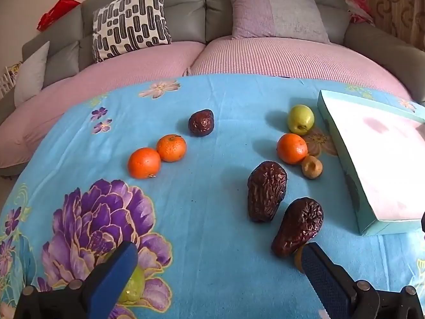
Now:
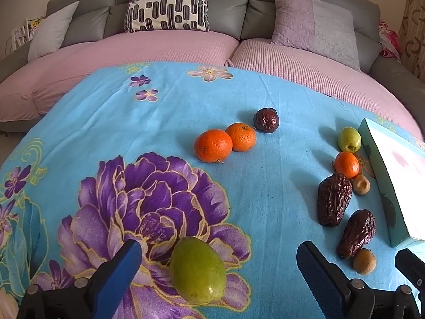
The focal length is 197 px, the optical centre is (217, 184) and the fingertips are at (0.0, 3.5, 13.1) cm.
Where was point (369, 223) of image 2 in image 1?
[308, 213]
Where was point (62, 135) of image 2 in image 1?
[41, 177]
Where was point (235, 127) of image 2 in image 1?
[162, 140]
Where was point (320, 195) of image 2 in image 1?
[249, 190]
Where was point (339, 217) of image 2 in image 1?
[268, 211]
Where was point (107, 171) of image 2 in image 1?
[69, 202]
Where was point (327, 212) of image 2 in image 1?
[253, 208]
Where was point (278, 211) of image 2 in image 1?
[201, 215]
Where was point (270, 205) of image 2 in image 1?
[193, 210]
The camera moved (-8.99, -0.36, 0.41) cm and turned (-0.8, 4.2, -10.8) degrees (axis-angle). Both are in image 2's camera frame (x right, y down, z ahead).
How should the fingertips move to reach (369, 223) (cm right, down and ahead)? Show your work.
Same point in image 1: (308, 213)
Lens distortion: too large to triangulate
Depth ≈ 14.8 cm
Right of the camera ≈ 14.8 cm
Down from the camera ≈ 3.7 cm
From the fingertips = (right, down, depth) - fingertips = (14.8, 3.7, 14.8) - (0.0, 3.5, 13.1) = (14.8, 0.2, 1.7) cm
Between the fingers? no
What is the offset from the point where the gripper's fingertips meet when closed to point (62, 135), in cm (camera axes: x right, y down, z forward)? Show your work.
Same point in image 1: (41, 177)
Lens distortion: too large to triangulate
Depth ≈ 20.8 cm
Right of the camera ≈ -21.9 cm
Down from the camera ≈ -7.0 cm
From the fingertips = (right, down, depth) - fingertips = (-21.9, -7.0, 20.8) - (0.0, 3.5, 13.1) = (-21.9, -10.5, 7.7) cm
Between the fingers? no
